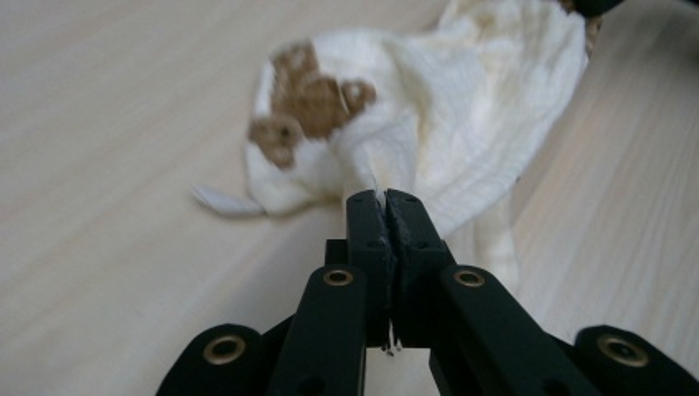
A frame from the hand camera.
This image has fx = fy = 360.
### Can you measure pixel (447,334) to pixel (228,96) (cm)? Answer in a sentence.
The distance from pixel (447,334) to pixel (228,96) is 17.2 centimetres.

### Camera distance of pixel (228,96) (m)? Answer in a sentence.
Pixel (228,96) appears at a camera distance of 0.194 metres.

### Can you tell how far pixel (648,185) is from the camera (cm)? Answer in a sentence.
From where the picture was taken, pixel (648,185) is about 18.7 centimetres away.

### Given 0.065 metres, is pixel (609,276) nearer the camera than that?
No

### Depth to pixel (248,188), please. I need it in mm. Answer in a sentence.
In camera coordinates, pixel (248,188) has a depth of 169 millimetres.

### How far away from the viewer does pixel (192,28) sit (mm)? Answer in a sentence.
Relative to the camera, pixel (192,28) sits at a depth of 217 millimetres.

